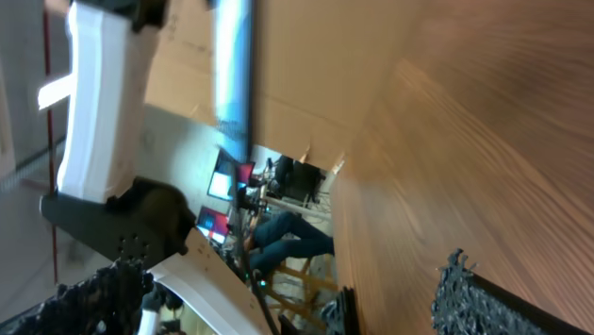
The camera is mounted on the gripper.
Which is the closer of the two, the spot at (128, 81) or the spot at (169, 164)? Answer in a sentence. Looking at the spot at (128, 81) and the spot at (169, 164), the camera sits closer to the spot at (128, 81).
Quick one: the spot at (359, 225) or the spot at (304, 67), which is farther out from the camera? Answer in a sentence. Of the spot at (304, 67) and the spot at (359, 225), the one farther from the camera is the spot at (304, 67).
depth from camera for the spot at (95, 83)
Measure in metres. Answer in a sentence. The distance between the lens and the spot at (95, 83) is 0.262 metres.
What's the depth to the spot at (93, 120)? Measure in metres. Answer in a sentence. The distance between the lens and the spot at (93, 120) is 0.275 metres.
Where along the depth axis is the spot at (268, 113), counting from the camera? Measure in metres. Answer in a sentence. Along the camera's viewing axis, the spot at (268, 113) is 0.863 metres out.
Give me the direct distance from the spot at (304, 67) to the spot at (268, 113). Measure in metres. Answer in a sentence. Measured in 3D, the distance from the spot at (304, 67) to the spot at (268, 113) is 0.165 metres.
Estimate, in the real 3D scene, the distance from the spot at (128, 81) to the spot at (95, 83). Measure in metres. Answer in a sentence. The spot at (128, 81) and the spot at (95, 83) sit about 0.026 metres from each other.
